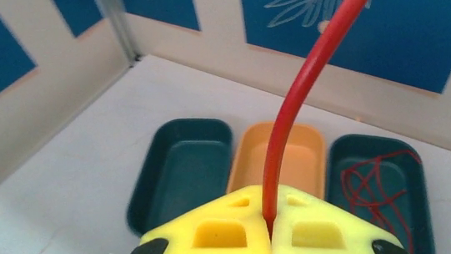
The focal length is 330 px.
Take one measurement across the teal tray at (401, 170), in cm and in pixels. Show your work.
True size ≈ 19.8 cm
Edge pixels: (332, 146), (430, 219)
Size in the image = √((430 - 332)² + (219 - 146)²) = 122 px
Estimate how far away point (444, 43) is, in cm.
53.7
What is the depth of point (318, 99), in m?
0.765
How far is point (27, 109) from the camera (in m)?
0.750
